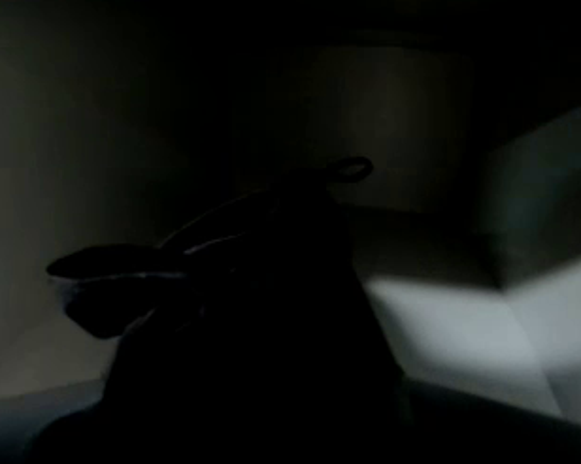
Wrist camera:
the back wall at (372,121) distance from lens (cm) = 31.2
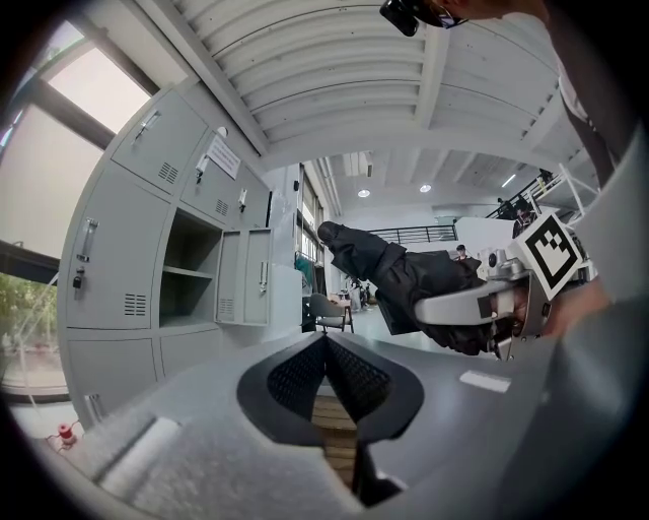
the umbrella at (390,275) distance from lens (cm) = 17.2
